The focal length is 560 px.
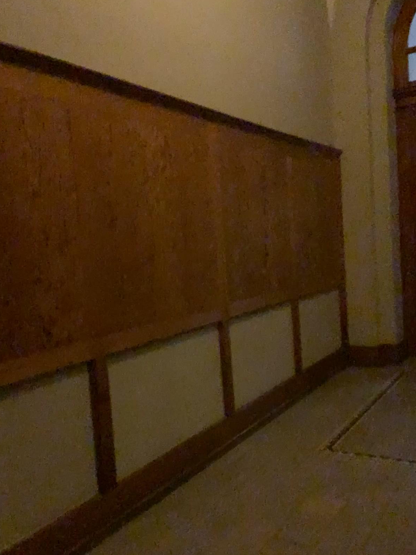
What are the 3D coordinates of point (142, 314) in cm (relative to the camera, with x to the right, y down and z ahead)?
(-36, 20, 307)

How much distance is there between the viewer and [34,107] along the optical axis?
2.43 metres

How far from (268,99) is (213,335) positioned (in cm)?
208

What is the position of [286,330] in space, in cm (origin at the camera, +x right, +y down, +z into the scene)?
(66, 45, 475)

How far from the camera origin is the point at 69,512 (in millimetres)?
2565

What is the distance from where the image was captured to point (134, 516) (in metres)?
2.87

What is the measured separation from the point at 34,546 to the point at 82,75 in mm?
2151

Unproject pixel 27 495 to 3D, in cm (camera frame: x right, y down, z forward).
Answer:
(-77, 93, 236)

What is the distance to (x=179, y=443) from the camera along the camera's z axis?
3.36m

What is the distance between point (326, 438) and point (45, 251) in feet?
7.85

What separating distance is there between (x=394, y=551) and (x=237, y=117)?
115 inches

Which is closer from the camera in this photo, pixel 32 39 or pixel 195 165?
pixel 32 39

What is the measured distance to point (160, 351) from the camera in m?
3.23

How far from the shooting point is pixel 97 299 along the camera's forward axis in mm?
2754

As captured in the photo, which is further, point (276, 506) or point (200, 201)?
point (200, 201)

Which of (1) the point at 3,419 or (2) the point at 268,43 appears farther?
(2) the point at 268,43

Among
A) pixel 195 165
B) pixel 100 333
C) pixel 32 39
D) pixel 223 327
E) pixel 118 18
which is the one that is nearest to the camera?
pixel 32 39

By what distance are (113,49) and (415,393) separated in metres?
3.59

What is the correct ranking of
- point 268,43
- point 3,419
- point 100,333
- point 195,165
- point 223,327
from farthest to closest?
point 268,43, point 223,327, point 195,165, point 100,333, point 3,419

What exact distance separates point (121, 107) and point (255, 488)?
7.22 feet

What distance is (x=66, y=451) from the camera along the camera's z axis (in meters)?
2.59

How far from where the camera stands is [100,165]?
2.80 meters

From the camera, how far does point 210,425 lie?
145 inches
